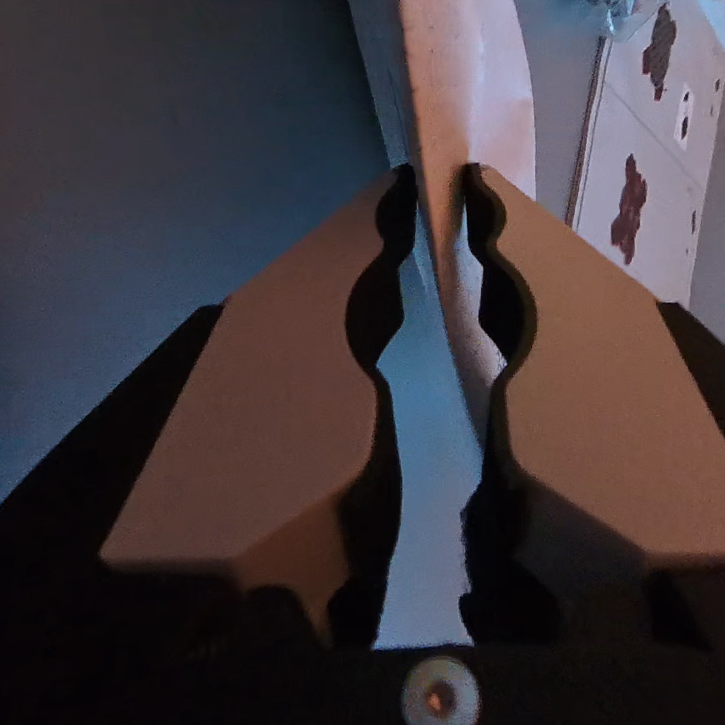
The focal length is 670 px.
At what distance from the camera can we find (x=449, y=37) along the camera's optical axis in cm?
12.6

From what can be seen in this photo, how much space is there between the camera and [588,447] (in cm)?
7.5

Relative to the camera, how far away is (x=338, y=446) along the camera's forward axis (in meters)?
0.08

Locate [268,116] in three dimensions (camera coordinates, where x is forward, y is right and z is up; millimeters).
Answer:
(168, -24, 64)

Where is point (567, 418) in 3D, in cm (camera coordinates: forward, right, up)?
(7.8, 2.4, -0.6)

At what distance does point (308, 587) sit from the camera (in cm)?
7.7

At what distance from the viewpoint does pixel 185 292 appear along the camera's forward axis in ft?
0.54

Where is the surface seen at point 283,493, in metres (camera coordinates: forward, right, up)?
(0.075, -0.007, -0.012)

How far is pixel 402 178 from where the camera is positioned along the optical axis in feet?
0.41

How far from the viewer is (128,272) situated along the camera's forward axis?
153mm

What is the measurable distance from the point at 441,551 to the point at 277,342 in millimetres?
186

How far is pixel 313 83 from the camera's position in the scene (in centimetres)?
17.5

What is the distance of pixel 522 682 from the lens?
0.183ft
